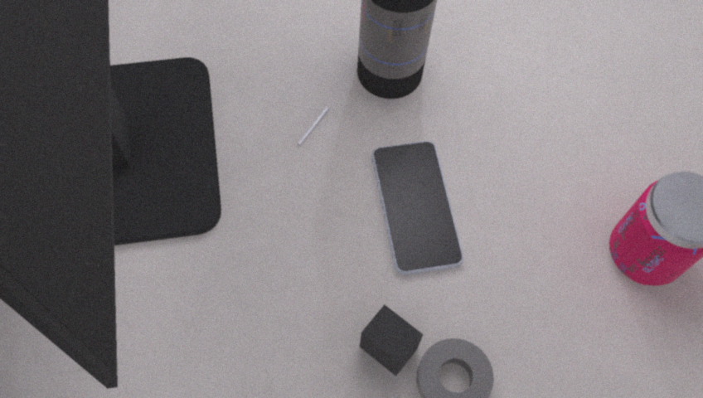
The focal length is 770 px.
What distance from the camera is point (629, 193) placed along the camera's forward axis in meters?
0.834

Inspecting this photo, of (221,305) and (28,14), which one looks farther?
(221,305)

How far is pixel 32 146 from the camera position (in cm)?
46.2

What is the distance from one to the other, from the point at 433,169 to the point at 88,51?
1.217 ft

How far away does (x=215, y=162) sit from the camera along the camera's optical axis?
0.824 m

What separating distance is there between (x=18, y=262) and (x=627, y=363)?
0.575 meters

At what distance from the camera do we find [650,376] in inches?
29.45

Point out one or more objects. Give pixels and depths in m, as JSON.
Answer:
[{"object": "block", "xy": [390, 340], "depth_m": 0.703}, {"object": "monitor", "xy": [77, 168], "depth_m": 0.560}]

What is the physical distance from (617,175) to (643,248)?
134 millimetres

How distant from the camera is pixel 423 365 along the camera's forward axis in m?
0.727

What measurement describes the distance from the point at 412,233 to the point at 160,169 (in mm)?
274

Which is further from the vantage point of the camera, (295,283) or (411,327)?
(295,283)

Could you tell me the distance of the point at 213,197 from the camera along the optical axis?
80.6 centimetres

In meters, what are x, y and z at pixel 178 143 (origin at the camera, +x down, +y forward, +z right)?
(-0.059, 0.833, -0.186)

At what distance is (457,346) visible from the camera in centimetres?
73.6

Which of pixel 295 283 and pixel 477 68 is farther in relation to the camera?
pixel 477 68

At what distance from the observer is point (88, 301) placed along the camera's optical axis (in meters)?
0.543

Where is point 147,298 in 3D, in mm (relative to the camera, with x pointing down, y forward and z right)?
(99, 767, -202)
